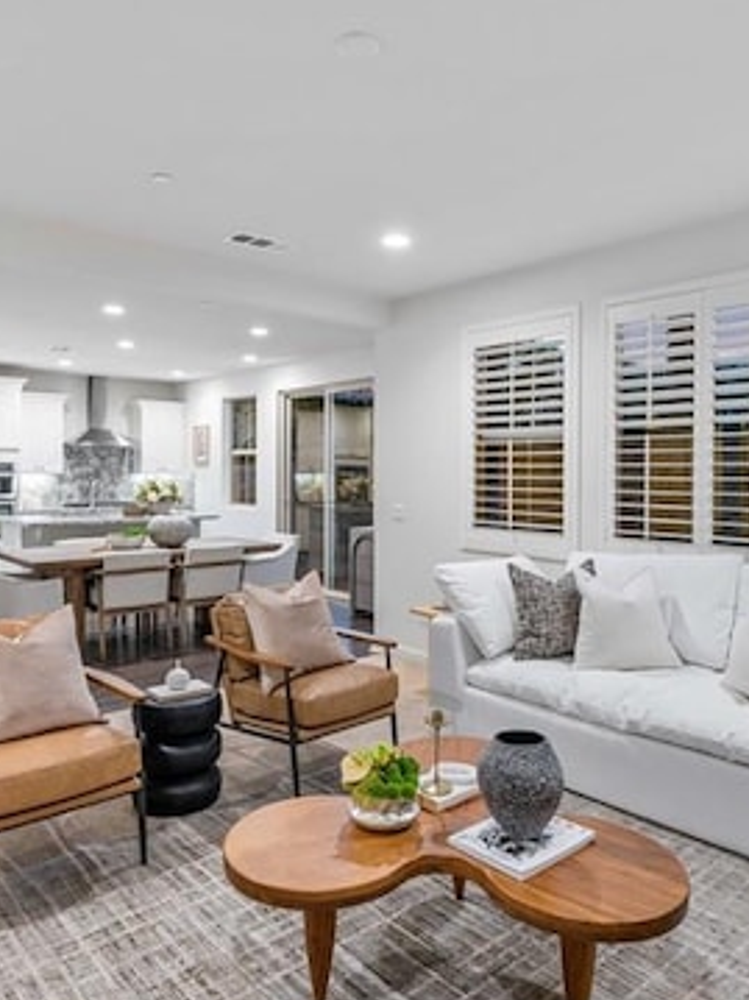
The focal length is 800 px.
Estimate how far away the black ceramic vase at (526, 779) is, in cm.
215.4
